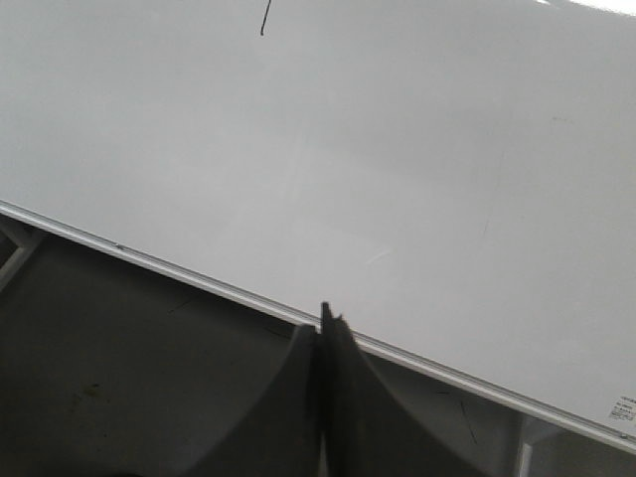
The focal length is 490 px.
The depth of the surface at (100, 104) is 46.9 cm.
The surface at (468, 278) is at a depth of 42.1 cm.
From the viewpoint of this photo, the surface at (150, 421) is 108.8 cm away.
The distance from the camera to the surface at (632, 332) is 38.9 cm.
The z-distance from the camera to the surface at (311, 272) is 47.2 cm.
